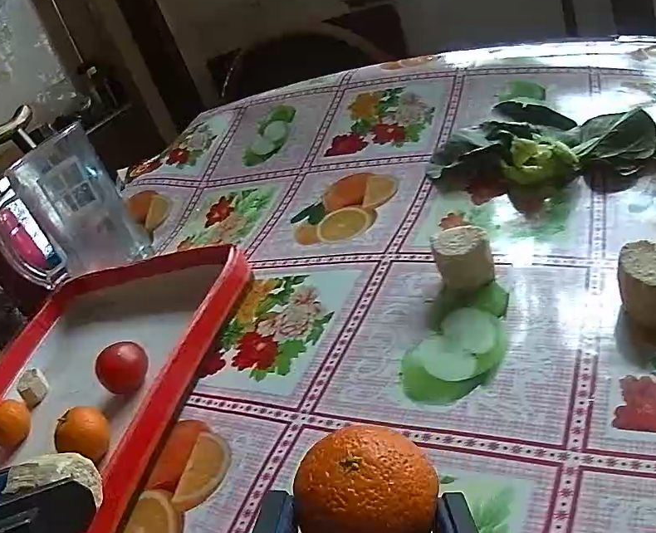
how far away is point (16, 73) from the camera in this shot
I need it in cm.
Close to 149.0 cm.
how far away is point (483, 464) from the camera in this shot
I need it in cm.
Close to 17.7 cm.
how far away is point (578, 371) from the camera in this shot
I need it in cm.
Close to 19.6 cm.
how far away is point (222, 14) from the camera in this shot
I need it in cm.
Close to 171.7 cm.
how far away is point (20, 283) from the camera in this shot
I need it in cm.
Close to 55.6 cm.
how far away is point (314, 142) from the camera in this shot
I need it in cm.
Close to 47.8 cm.
